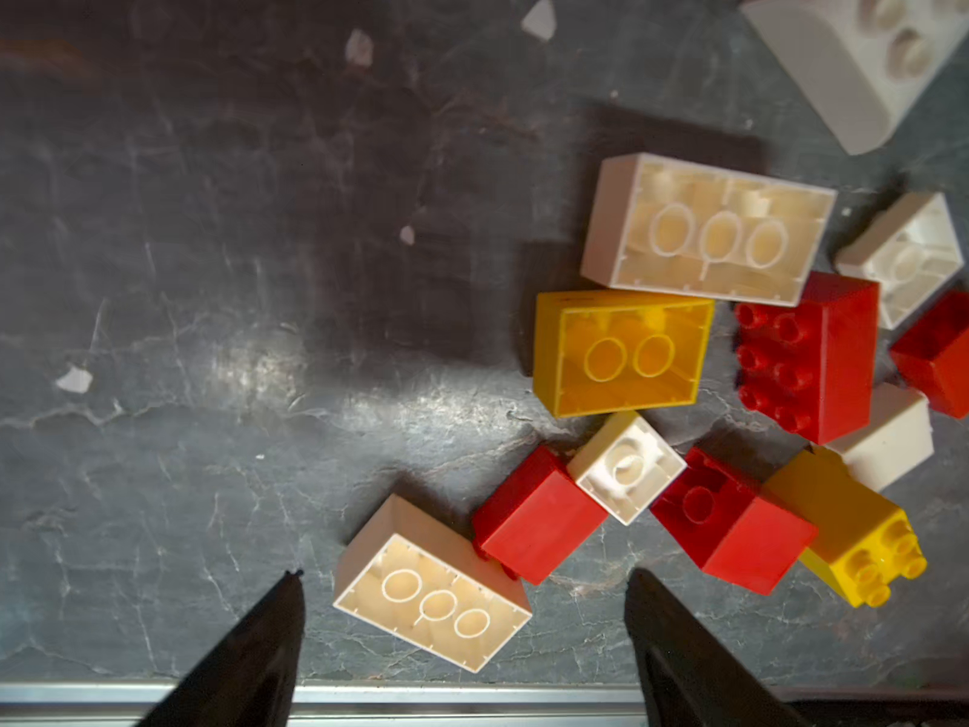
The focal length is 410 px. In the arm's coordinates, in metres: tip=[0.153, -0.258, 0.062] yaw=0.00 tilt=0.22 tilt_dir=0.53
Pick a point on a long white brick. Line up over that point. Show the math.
Long white brick: at (432, 582)
Going straight down, the gripper lands at: (431, 456)
Gap right in the image ≈ -0.003 m
Gap up in the image ≈ -0.032 m
Image right, in the arm's axes = (cos(yaw), sin(yaw)) = (cos(0.00), sin(0.00)) = (1.000, 0.000)
Image up, in the arm's axes = (-sin(yaw), cos(yaw)) = (0.000, 1.000)
Move = gap right · image right + gap up · image up = -0.003 · (1.000, 0.000) + (-0.032) · (0.000, 1.000) = (-0.003, -0.032) m
Goal = tip + move = (0.153, -0.258) + (-0.003, -0.032) = (0.150, -0.290) m
Length of the move = √((-0.003)² + (-0.032)²) = 0.032 m
Lined up already (within 0.02 m)? 0.032 ≥ 0.02, so no
